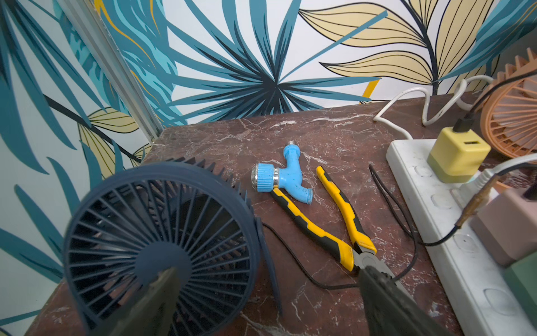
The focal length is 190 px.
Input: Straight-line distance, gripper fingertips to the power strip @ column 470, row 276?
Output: 18.1 cm
